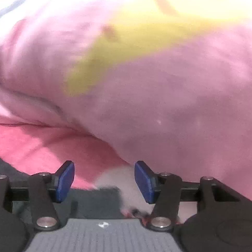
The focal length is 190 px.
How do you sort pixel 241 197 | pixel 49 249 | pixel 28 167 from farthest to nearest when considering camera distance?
pixel 28 167
pixel 241 197
pixel 49 249

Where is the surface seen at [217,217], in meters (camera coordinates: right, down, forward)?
(0.034, 0.032, 0.058)

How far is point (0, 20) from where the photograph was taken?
253 mm

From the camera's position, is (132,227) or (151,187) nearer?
(132,227)

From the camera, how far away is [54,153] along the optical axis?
0.859 ft

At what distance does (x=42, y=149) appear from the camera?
0.264m

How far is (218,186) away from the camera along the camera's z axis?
8.6 centimetres

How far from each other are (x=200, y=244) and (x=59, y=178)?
0.075m

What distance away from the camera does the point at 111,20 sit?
124mm

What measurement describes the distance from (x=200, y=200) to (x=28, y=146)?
259 millimetres

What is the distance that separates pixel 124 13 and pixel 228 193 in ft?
0.421

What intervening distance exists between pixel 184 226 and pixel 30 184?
7.0 cm

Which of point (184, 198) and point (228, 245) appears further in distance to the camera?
point (184, 198)

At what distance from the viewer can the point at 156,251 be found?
4.6cm

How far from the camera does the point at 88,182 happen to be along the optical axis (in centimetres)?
23.5

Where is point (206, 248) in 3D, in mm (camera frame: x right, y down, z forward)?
(24, 35, 45)

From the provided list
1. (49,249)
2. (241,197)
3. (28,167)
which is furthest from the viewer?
(28,167)

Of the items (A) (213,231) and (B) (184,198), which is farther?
(B) (184,198)

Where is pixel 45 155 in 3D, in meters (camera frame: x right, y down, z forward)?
(-0.115, 0.043, 0.257)

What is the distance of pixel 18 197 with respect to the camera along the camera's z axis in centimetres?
8.1

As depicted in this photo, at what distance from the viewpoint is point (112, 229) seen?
5.5 cm
